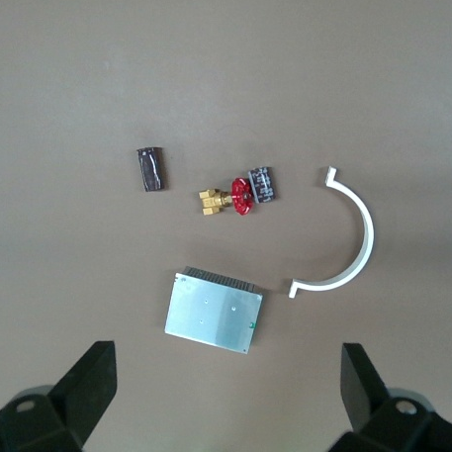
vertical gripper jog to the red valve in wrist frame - 71 millimetres up
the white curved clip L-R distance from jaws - 155 millimetres to the right
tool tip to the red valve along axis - 369 millimetres
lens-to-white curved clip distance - 550 millimetres
